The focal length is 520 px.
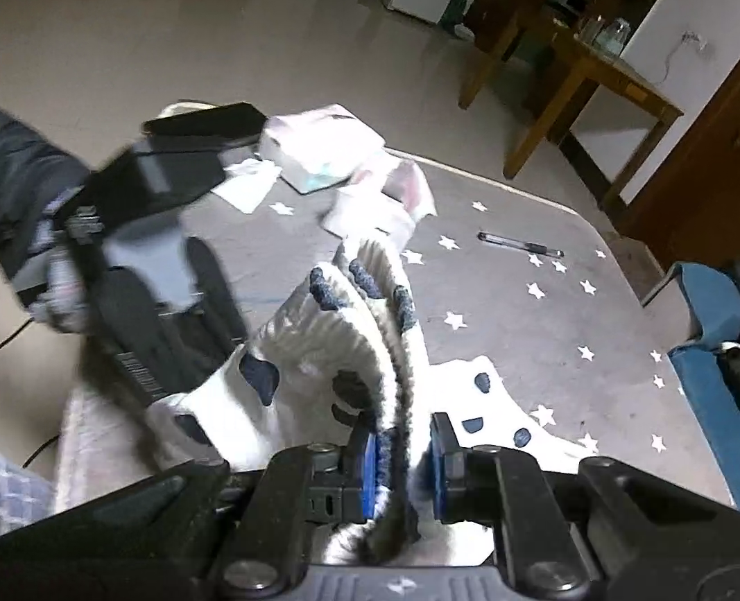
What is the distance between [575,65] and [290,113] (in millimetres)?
1309

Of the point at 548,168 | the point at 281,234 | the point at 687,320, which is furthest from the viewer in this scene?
the point at 548,168

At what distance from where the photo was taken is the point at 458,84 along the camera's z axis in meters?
3.260

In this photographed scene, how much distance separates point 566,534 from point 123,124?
1.924 metres

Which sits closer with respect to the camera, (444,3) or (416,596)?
(416,596)

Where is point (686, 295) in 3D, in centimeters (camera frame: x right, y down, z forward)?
(92.9, -1.5, 132.4)

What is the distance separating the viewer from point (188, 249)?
1.082ft

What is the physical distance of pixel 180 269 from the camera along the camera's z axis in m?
0.315

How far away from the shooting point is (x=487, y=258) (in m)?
0.625

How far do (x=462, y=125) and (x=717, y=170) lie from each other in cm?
144.1

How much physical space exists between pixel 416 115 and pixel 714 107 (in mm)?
1592

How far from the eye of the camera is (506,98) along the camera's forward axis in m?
3.451

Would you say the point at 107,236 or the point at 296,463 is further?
the point at 107,236

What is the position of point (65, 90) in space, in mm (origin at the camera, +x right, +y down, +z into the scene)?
(-1185, -804, 1629)

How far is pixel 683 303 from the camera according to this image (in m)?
1.335

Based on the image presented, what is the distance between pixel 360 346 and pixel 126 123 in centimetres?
185.6

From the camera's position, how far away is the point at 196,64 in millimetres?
2107

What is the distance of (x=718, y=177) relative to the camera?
217.2 cm

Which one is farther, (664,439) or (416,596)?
(664,439)

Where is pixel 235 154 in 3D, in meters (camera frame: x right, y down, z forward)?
(-0.154, -0.165, 0.560)

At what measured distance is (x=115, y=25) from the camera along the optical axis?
83.37 inches

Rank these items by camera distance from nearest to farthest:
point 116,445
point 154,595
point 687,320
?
point 154,595 < point 116,445 < point 687,320

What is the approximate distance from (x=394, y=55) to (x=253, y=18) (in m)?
0.977
